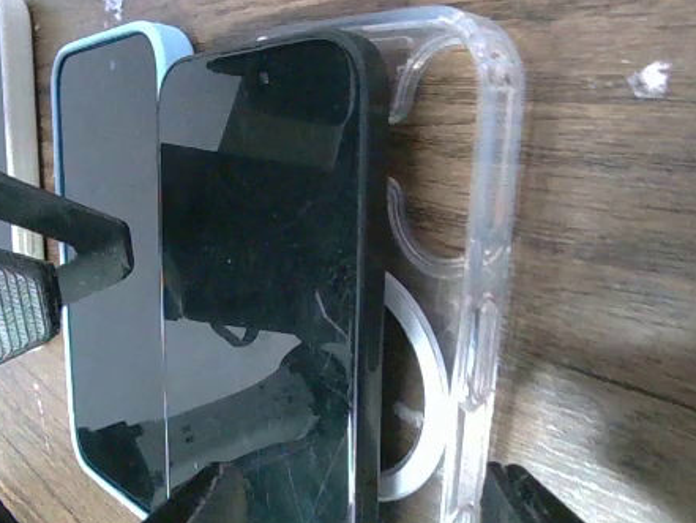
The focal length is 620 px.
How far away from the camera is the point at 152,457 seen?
188 millimetres

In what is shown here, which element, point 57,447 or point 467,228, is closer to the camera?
point 467,228

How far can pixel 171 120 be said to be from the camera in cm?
15.6

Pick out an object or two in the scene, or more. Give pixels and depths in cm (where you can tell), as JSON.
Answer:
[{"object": "blue phone", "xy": [112, 120], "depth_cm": 18.7}, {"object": "clear case", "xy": [475, 263]}, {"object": "counter", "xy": [673, 215], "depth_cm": 9.2}, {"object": "black phone", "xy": [264, 248], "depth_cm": 13.3}]

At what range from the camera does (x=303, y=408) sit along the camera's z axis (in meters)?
0.129

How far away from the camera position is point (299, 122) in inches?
4.80

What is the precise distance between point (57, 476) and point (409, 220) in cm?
24.0

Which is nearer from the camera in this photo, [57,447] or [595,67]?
[595,67]

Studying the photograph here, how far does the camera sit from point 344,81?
0.113 meters

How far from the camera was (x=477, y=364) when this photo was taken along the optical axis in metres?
0.116

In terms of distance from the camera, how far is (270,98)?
0.418 feet

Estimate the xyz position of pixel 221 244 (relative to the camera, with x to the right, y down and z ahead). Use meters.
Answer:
(-0.029, -0.004, 0.144)

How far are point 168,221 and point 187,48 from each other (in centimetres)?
4.9

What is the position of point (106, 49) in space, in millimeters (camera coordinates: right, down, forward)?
(-73, -63, 186)

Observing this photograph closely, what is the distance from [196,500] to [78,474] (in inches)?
8.65

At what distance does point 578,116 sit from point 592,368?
0.042 metres

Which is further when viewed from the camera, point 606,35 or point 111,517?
point 111,517

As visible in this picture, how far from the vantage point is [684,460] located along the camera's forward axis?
9.4cm
